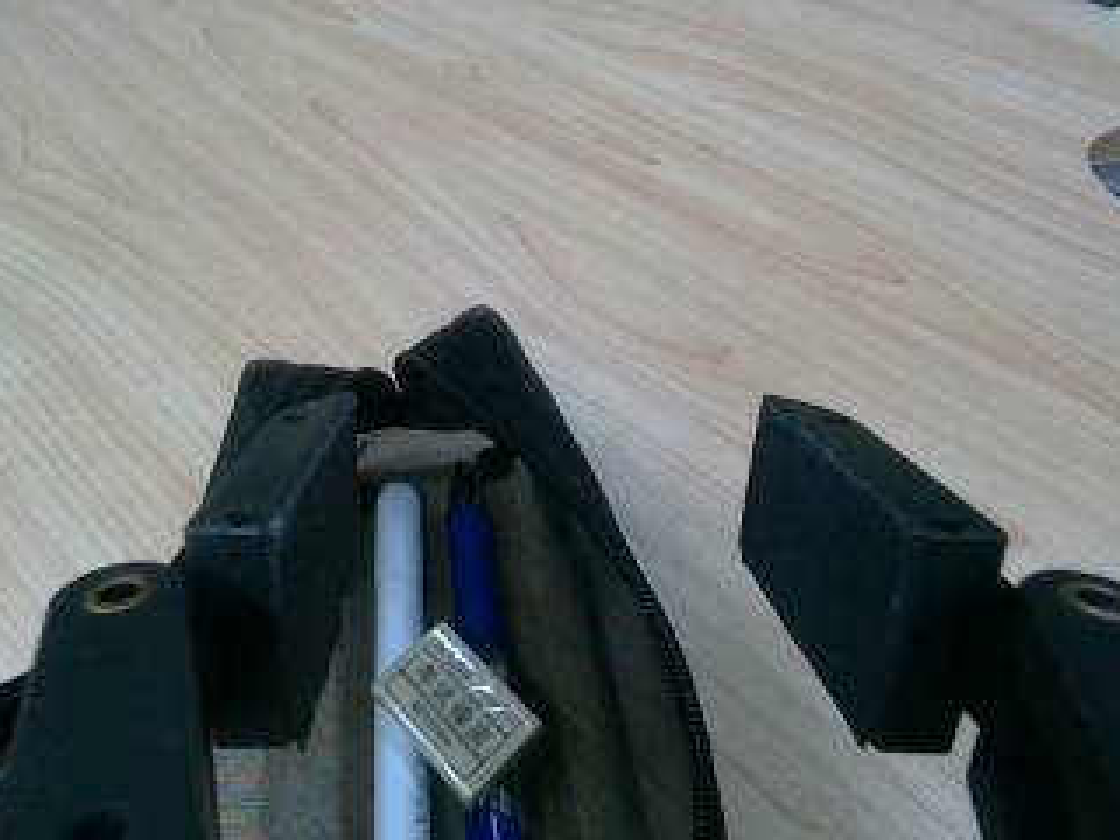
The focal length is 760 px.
I need the width of the small labelled eraser.
around 2.3 centimetres
Where in the image do you see the pencil case, and how far from the camera (in centimeters)?
509,376, 16.5 centimetres
Where in the image do you see a blue pen, and how far from the camera (in centimeters)?
474,568, 19.8 centimetres
